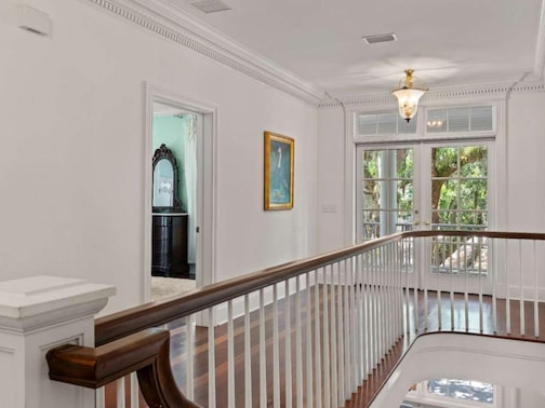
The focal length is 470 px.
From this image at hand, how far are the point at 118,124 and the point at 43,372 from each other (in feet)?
8.68

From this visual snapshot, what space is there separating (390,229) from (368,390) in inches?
141

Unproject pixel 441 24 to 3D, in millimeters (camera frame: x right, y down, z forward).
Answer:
(1369, -1455, 3848)

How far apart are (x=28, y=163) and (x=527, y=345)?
4.01 metres

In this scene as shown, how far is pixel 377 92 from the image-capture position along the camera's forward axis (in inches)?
241

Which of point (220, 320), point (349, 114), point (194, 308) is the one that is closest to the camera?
point (194, 308)

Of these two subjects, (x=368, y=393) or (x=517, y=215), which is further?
(x=517, y=215)

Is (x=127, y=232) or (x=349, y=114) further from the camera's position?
(x=349, y=114)

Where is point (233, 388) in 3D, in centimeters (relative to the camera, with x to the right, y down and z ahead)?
(-13, 61, 157)

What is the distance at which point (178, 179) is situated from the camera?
747cm

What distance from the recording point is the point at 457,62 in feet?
15.9

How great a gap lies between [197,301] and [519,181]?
204 inches

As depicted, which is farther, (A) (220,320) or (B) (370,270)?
(A) (220,320)

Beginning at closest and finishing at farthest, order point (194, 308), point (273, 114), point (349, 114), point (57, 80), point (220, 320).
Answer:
1. point (194, 308)
2. point (57, 80)
3. point (220, 320)
4. point (273, 114)
5. point (349, 114)

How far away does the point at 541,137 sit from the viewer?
5371mm

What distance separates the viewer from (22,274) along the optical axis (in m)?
2.59

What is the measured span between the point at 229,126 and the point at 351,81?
6.23 ft

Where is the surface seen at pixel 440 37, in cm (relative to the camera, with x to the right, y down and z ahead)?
(146, -145, 414)

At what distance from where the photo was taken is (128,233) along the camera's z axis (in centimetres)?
330

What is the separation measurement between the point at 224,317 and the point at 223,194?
1.17 m

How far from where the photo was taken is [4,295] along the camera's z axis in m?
0.80

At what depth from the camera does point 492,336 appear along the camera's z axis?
408 cm

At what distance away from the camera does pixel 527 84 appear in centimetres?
541
